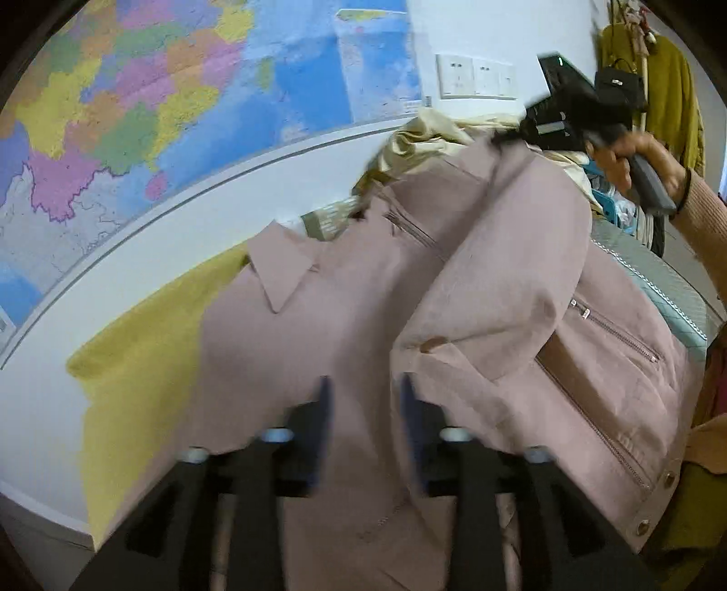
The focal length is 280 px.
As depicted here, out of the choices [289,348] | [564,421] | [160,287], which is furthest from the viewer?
[160,287]

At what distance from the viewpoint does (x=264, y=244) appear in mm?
315

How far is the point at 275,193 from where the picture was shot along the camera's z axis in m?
0.349

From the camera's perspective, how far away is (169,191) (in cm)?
26.8

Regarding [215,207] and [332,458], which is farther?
[215,207]

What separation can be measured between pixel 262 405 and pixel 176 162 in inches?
11.89

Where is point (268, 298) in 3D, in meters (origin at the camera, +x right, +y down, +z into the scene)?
(-0.098, -0.014, 0.282)

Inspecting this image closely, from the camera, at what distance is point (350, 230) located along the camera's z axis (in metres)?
0.347

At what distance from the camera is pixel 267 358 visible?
0.244 metres

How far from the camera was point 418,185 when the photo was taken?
32.5cm

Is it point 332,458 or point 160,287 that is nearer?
point 332,458

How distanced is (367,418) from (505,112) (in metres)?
0.637

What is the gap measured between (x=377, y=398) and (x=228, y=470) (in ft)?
0.529

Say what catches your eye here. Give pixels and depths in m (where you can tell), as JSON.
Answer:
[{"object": "teal quilted mat", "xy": [659, 268]}, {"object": "world map", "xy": [159, 114]}, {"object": "yellow bed cover", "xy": [150, 328], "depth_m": 0.321}, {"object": "large dusty-pink jacket", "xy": [455, 291]}, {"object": "clothes rack", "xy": [654, 91]}]

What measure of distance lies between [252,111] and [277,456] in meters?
0.363

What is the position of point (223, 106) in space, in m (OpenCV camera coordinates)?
(-0.167, -0.247, 0.236)

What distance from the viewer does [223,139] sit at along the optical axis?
26.5 centimetres

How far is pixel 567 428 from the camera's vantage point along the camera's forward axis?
0.530 ft
